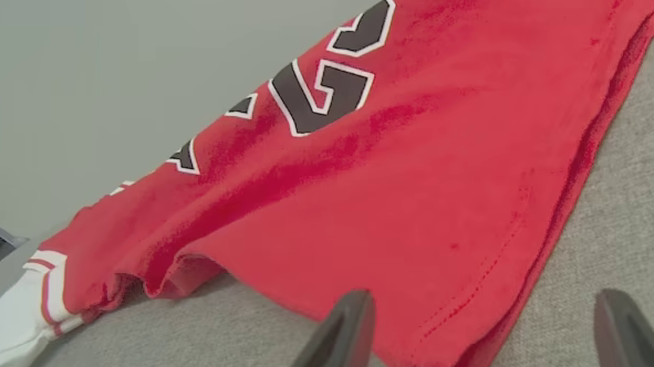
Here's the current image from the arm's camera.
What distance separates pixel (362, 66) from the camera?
Roughly 0.286 m.
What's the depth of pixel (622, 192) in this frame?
Roughly 0.149 m.
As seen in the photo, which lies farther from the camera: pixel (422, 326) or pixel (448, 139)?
Pixel (448, 139).
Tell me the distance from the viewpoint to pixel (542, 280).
Roughly 0.145 m.
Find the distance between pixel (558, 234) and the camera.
Roughly 0.152 m.
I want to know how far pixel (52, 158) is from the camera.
Roughly 0.981 m.
